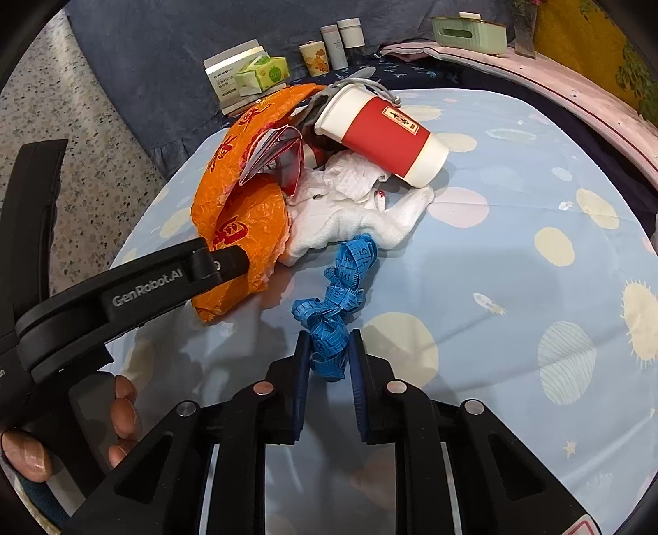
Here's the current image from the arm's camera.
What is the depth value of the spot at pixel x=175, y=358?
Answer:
Approximately 0.153 m.
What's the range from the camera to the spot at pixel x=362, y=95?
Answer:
The spot at pixel x=362, y=95 sits about 0.141 m away.
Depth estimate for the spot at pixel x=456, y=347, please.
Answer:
Depth: 0.113 m.
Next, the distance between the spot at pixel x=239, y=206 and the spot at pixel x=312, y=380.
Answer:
roughly 0.129 m
